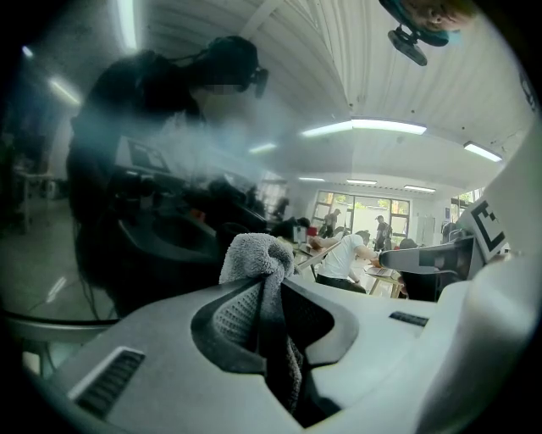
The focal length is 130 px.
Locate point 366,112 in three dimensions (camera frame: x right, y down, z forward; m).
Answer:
(1.542, -1.665, 1.473)

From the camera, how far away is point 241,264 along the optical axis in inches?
3.96

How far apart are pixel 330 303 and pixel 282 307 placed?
0.166 ft

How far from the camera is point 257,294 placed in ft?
0.303

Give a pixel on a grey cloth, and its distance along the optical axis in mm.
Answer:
[251, 254], 101 mm

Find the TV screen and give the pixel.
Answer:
(127,161)

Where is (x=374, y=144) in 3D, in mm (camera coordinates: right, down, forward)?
(2271, -1540, 2173)

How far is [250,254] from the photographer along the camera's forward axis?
10.1 centimetres

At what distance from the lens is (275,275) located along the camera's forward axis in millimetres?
101

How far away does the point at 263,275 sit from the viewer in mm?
100

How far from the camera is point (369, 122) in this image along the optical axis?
4.188ft

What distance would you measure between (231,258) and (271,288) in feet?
0.135

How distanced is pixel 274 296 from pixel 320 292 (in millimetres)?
40

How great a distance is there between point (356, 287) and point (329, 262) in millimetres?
444

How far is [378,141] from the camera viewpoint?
2.033 metres

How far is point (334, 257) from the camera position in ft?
4.077
